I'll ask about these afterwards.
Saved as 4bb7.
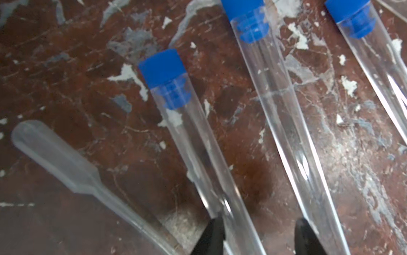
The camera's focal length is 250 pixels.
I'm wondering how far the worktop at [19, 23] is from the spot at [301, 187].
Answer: Approximately 13.5cm.
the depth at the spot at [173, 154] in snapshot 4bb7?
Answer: Approximately 11.8cm.
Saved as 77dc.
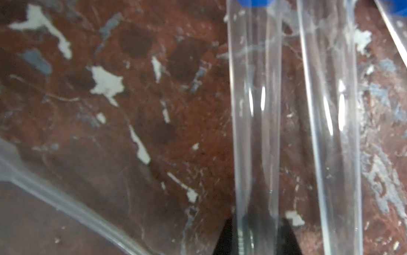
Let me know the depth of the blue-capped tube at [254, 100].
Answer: Approximately 8.1cm.
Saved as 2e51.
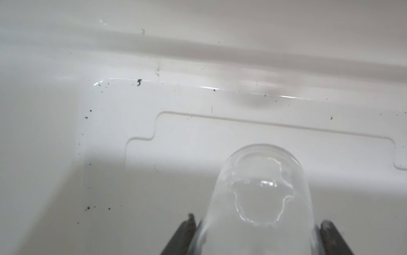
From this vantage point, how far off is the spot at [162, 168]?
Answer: Approximately 19.7cm.
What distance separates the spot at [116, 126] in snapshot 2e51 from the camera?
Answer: Approximately 19.9cm.
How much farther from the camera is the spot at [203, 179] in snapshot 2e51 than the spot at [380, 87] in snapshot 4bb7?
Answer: 9.1cm.
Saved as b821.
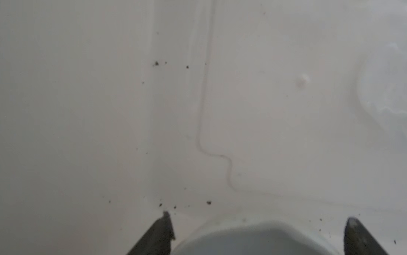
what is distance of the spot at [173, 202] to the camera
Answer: Approximately 16.8cm.
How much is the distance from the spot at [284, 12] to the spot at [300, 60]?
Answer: Approximately 2.3cm.
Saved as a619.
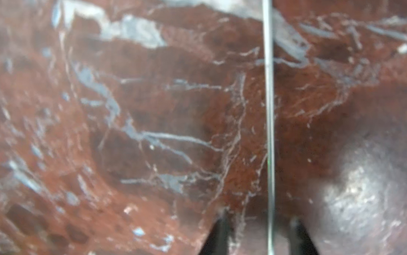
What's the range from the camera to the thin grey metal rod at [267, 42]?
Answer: Approximately 7.2cm.
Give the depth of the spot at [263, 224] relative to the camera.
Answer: Approximately 10.0cm.
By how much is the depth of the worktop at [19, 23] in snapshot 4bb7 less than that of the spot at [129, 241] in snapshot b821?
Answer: 7.1cm.
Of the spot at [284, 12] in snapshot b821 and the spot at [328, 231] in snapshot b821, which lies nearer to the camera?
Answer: The spot at [284, 12] in snapshot b821.
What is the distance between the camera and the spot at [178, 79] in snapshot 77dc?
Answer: Approximately 8.3cm.
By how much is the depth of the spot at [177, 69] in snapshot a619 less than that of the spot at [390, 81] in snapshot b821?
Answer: 2.5cm.
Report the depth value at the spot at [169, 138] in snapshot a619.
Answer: Approximately 9.6cm.
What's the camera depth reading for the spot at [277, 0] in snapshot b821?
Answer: Approximately 10.6cm.
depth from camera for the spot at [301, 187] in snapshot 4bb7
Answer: Approximately 11.6cm.
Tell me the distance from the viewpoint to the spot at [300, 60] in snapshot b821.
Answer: Approximately 11.5cm.
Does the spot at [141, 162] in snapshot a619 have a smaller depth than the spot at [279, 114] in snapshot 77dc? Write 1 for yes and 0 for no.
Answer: 0
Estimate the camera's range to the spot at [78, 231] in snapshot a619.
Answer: Approximately 12.8cm.
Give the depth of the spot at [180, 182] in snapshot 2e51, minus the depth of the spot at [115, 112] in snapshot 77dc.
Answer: 10.6cm.
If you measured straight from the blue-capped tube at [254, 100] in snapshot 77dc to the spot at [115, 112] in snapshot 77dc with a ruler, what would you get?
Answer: Approximately 4.6cm.
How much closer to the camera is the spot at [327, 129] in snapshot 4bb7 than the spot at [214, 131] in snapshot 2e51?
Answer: 7.3cm.
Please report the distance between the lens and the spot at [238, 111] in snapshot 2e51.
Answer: Approximately 17.5cm.
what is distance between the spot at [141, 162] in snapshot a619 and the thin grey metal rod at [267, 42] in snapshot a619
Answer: Approximately 6.3cm.
